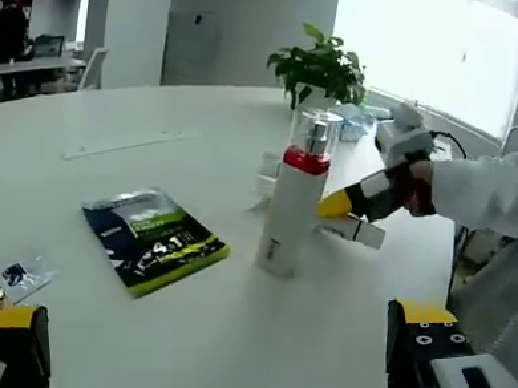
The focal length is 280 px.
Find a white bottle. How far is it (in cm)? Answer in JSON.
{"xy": [303, 172], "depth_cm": 22.8}
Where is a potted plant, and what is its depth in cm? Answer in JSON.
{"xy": [322, 75], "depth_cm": 91.7}
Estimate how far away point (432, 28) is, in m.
1.591
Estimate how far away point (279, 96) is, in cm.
140.8
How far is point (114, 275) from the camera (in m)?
0.244
